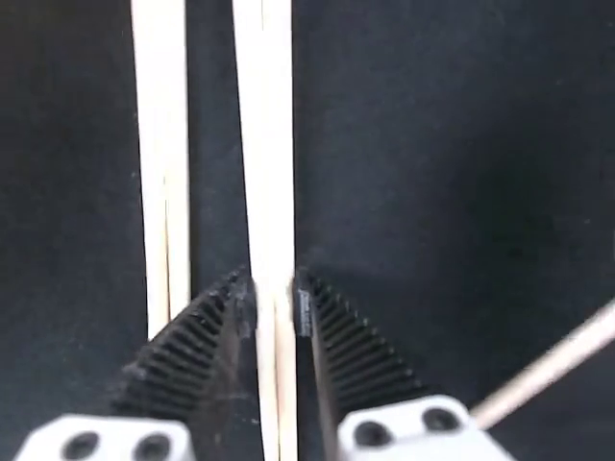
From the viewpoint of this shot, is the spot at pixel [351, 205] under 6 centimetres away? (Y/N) N
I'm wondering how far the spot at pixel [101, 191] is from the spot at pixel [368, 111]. 7.6 centimetres
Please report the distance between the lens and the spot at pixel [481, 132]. 11.7 centimetres
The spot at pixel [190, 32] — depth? 10.8 centimetres
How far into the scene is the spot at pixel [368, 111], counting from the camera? 11.4 centimetres
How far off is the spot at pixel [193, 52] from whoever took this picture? 11.0 centimetres
